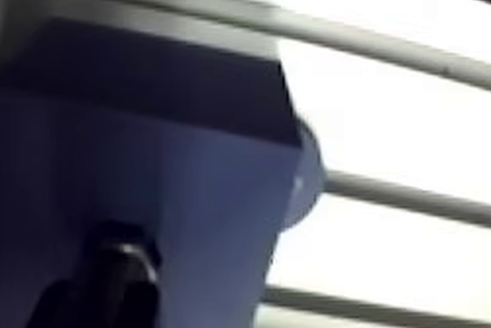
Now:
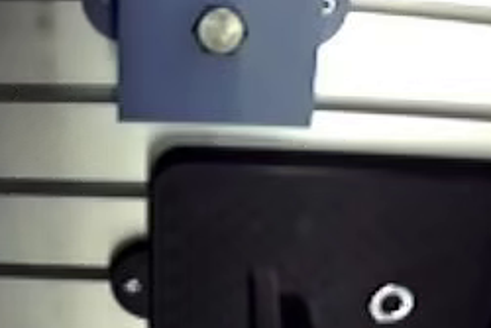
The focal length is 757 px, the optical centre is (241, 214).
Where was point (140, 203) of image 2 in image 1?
out of view
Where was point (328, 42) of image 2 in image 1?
[291, 229]
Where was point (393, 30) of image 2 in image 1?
[370, 221]
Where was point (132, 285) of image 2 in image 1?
out of view
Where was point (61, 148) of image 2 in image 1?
out of view
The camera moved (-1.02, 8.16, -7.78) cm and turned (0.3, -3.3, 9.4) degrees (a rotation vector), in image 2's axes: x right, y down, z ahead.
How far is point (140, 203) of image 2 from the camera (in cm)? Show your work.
Match in image 1: out of view, so can't triangulate
Depth by eye: about 37.7 cm
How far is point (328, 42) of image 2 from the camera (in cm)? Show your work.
Match in image 1: (291, 229)
Lens distortion: too large to triangulate
Depth by eye: about 34.3 cm
